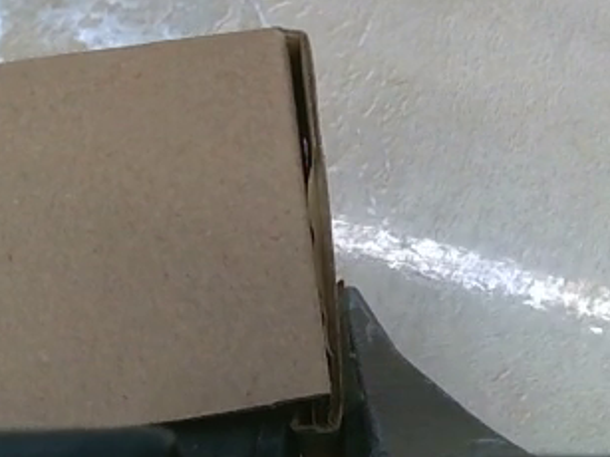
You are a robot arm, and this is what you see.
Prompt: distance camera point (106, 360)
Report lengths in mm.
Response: Around 82mm

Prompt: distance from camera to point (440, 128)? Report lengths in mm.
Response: Around 187mm

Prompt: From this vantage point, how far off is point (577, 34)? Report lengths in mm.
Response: Around 189mm

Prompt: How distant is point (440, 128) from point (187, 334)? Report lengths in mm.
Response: Around 119mm

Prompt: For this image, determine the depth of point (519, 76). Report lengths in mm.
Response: Around 188mm

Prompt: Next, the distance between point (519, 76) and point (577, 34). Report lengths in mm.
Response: Around 18mm

